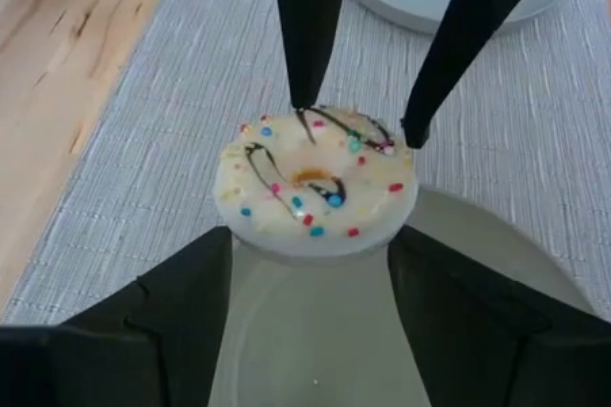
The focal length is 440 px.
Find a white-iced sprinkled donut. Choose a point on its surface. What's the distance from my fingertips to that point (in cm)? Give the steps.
Where the fingertips would meet: pixel (314, 248), depth ≈ 11.0 cm
White-iced sprinkled donut: pixel (317, 185), depth ≈ 9.7 cm
Forward = object depth - fingertip depth = 9.7 - 11.0 = -1.3 cm
Right of the fingertips ≈ -0.1 cm
Down from the fingertips ≈ -1.6 cm
Distance = sqrt(forward^2 + right^2 + down^2) = sqrt((-1.3)^2 + (-0.1)^2 + (-1.6)^2) = 2.1 cm
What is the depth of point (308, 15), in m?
0.110
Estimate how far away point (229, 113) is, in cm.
29.6
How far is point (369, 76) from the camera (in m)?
0.315
